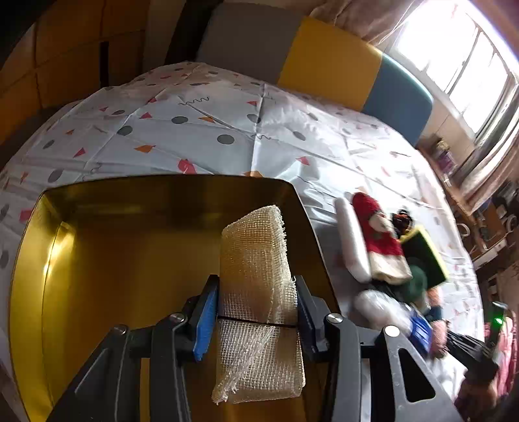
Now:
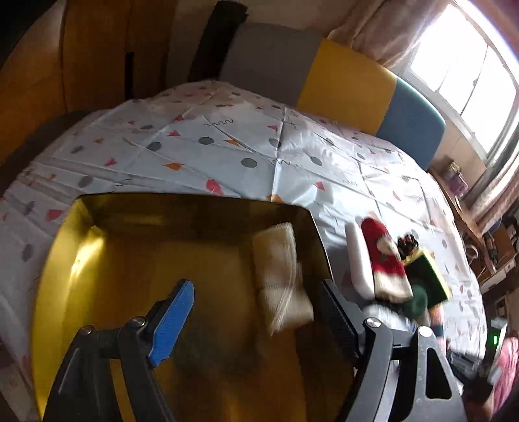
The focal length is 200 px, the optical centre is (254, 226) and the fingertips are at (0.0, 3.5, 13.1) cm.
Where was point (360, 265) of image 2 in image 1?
[353, 244]
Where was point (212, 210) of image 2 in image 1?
[184, 192]
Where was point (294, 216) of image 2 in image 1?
[275, 190]
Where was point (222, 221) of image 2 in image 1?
[197, 204]
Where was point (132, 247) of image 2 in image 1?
[104, 241]
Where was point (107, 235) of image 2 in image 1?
[77, 231]
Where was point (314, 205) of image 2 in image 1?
[298, 181]
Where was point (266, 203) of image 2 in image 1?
[243, 179]
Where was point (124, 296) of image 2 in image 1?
[98, 296]
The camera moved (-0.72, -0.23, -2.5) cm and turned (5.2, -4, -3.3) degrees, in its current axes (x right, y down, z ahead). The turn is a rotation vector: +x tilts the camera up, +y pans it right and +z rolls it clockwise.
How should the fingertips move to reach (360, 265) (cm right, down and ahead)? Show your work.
Same point in image 1: (353, 244)
Lens distortion: too large to triangulate
Estimated depth ~ 20.0 cm
Right of the camera ~ 11.9 cm
Down from the camera ~ 4.4 cm
Offset = (right, down, depth) - fingertips = (11.9, 4.4, 20.0) - (0.0, 3.5, 13.1) = (11.9, 0.9, 6.9) cm
If I closed now, would that point be between the fingertips? no
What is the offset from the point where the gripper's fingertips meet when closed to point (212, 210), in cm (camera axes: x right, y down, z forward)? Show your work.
Same point in image 1: (184, 192)
Lens distortion: too large to triangulate
Estimated depth ~ 20.7 cm
Right of the camera ~ -4.5 cm
Down from the camera ~ -1.6 cm
Offset = (right, down, depth) - fingertips = (-4.5, -1.6, 20.7) - (0.0, 3.5, 13.1) = (-4.5, -5.1, 7.6) cm
If I closed now, would that point be between the fingertips? no
